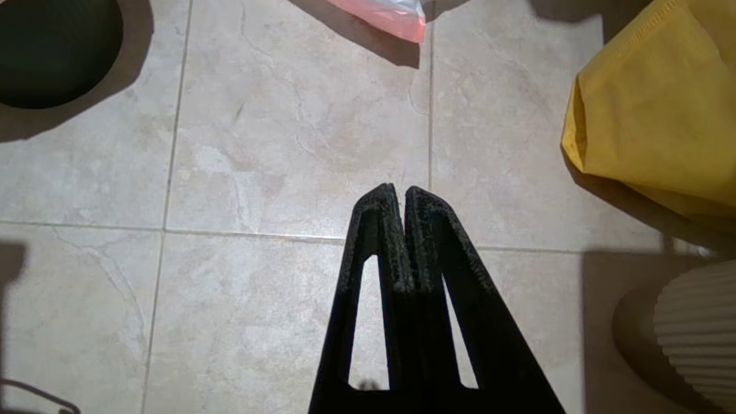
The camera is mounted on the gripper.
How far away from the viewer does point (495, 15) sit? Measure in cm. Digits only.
74.5
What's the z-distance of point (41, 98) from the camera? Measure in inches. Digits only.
26.7
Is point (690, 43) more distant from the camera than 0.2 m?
yes
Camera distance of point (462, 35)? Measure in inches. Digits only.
29.0
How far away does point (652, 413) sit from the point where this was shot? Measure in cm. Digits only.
62.6
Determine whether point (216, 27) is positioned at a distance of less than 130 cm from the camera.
yes
